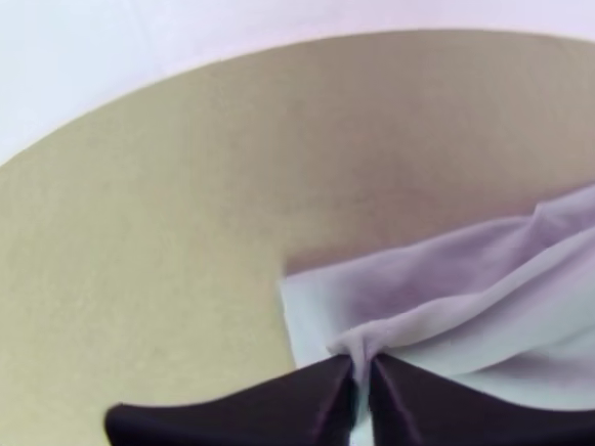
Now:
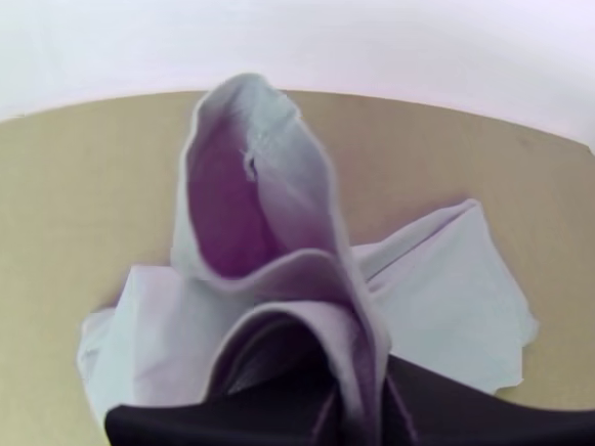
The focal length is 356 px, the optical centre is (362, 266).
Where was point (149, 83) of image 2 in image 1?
[342, 21]
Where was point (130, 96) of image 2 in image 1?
[323, 37]
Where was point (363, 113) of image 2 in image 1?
[562, 52]
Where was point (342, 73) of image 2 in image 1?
[535, 11]
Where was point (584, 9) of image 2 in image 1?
out of view
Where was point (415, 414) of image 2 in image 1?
on the gripper
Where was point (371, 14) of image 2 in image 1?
out of view
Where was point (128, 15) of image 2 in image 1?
out of view
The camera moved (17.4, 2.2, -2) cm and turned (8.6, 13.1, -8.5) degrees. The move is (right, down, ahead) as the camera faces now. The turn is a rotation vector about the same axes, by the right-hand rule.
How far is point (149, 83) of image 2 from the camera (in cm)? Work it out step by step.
Match in image 1: (342, 21)
Lens distortion: too large to triangulate
Estimated depth ≈ 27.9 cm
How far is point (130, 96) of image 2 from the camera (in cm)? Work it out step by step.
Match in image 1: (323, 37)
Lens distortion: too large to triangulate
Estimated depth ≈ 27.3 cm
